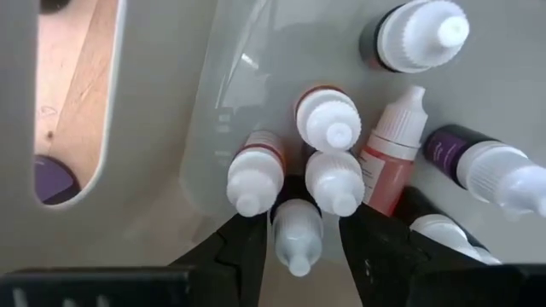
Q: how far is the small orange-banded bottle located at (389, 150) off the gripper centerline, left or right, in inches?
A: It's 1.2 in to the right.
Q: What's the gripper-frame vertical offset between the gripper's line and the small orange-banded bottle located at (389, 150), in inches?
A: Nudge it 0.9 in up.
